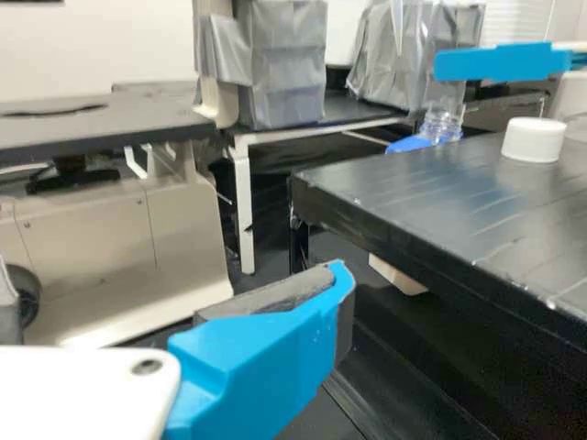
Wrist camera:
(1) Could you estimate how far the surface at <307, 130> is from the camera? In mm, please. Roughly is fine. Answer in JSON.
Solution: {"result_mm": 418}
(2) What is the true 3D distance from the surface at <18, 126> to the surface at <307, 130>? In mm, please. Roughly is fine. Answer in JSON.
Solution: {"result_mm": 249}
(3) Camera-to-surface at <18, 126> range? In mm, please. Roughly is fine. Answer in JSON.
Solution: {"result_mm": 293}
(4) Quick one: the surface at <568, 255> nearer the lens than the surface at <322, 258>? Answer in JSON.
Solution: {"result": true}
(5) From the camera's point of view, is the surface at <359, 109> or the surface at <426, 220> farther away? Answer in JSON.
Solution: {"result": "surface at <359, 109>"}
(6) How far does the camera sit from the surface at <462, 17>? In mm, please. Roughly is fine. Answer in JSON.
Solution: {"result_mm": 442}
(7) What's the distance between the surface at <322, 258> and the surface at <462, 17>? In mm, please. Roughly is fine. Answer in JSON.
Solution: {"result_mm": 308}
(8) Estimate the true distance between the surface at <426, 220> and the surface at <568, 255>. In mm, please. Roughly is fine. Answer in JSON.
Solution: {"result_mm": 61}
